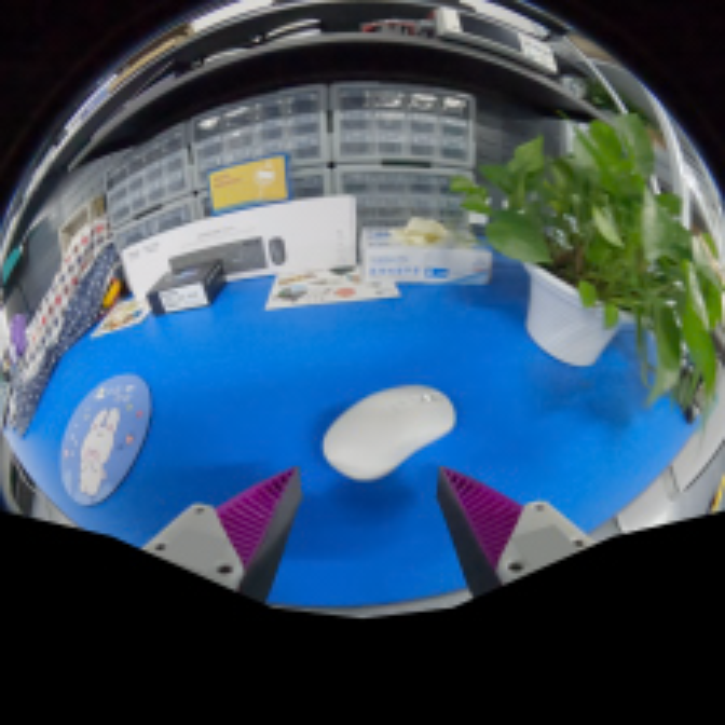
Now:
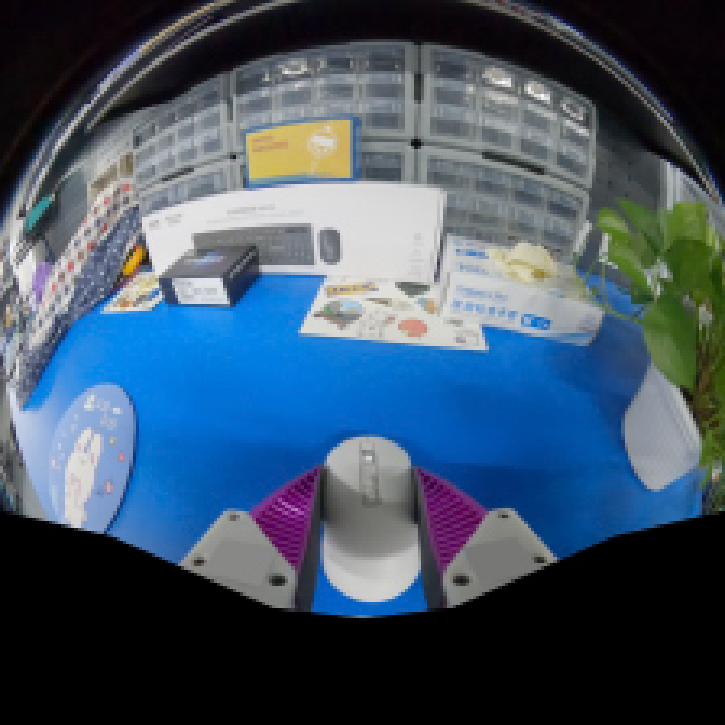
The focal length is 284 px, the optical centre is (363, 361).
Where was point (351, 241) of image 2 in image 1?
[292, 245]
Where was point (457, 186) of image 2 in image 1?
[366, 191]
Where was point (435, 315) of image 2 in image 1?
[360, 283]
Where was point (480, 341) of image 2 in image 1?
[394, 292]
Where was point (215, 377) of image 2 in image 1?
[209, 346]
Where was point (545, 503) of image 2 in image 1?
[461, 372]
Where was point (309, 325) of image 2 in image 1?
[270, 305]
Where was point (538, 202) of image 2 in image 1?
[431, 189]
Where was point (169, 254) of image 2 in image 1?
[149, 278]
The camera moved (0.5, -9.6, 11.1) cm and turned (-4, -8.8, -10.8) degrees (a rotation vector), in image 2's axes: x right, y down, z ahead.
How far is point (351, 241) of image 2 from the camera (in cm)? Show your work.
Same point in image 1: (292, 245)
Lens distortion: too large to triangulate
Depth: about 35.2 cm
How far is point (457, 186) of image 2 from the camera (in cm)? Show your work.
Same point in image 1: (366, 191)
Lens distortion: too large to triangulate
Depth: about 32.6 cm
